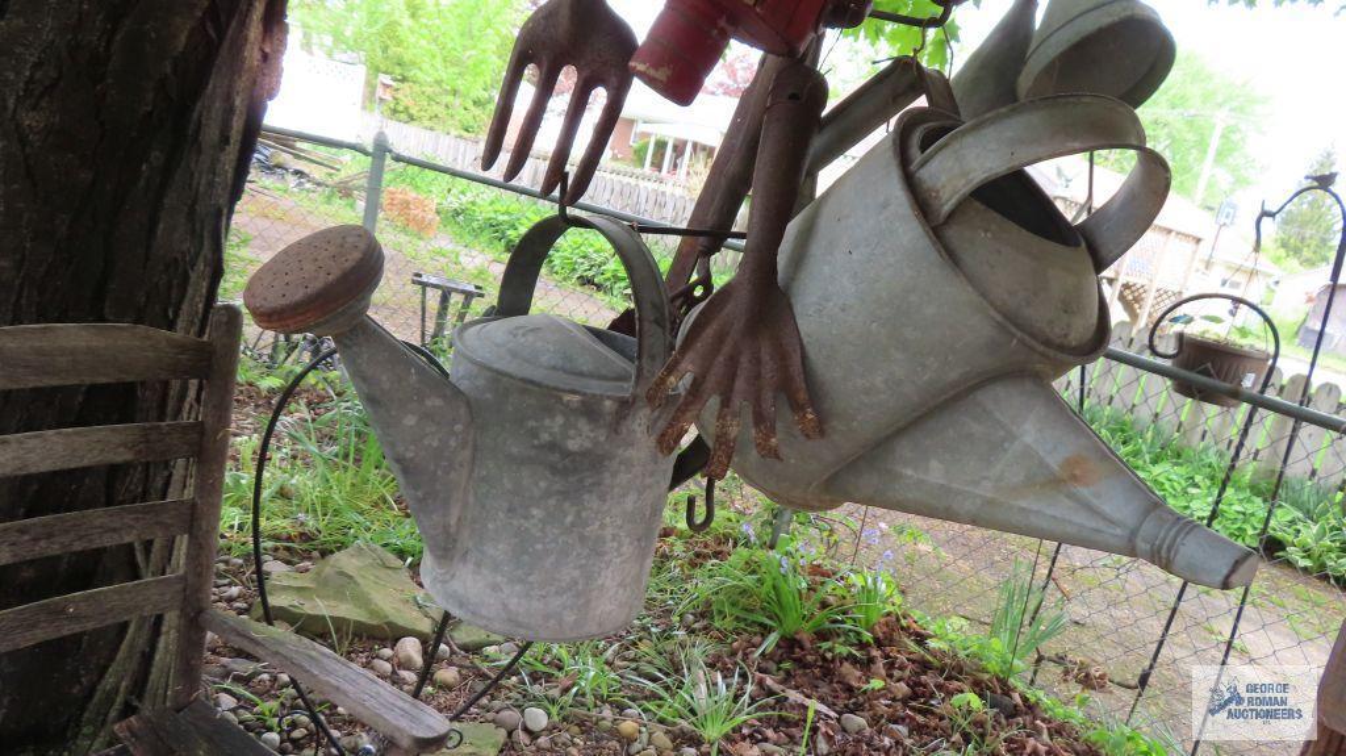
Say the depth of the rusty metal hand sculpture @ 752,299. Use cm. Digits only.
64.9

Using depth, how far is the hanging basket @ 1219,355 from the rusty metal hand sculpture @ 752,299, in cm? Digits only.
156.7

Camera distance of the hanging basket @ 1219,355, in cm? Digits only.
185.3

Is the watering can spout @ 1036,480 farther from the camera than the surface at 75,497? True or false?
False

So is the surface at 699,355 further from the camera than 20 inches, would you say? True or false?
True

